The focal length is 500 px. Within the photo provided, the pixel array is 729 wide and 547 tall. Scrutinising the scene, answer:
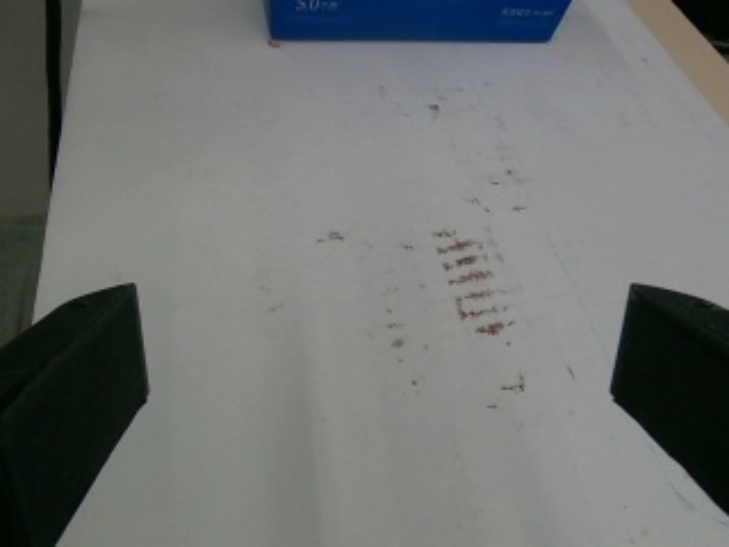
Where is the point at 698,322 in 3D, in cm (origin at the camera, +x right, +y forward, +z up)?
(5.2, 7.9, -0.8)

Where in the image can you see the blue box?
[420, 21]

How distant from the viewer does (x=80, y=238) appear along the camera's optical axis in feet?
0.865

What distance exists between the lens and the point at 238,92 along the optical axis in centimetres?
34.5

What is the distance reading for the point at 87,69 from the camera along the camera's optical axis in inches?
13.11

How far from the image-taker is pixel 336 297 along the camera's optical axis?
0.271 m

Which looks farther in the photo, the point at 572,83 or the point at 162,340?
the point at 572,83

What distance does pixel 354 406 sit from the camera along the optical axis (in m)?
0.241

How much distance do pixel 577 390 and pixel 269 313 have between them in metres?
0.167

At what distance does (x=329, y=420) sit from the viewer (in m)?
0.236

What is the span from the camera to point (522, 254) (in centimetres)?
30.9

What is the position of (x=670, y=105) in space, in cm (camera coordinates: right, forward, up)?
(24.8, 41.5, 13.6)

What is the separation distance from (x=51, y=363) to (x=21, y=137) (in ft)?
4.307

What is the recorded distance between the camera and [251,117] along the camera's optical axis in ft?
1.094

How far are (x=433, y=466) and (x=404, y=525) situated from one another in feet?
0.097

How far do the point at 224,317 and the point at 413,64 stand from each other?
10.12 inches

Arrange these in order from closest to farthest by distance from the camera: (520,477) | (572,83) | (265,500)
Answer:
1. (265,500)
2. (520,477)
3. (572,83)

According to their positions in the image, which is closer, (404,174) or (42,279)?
(42,279)
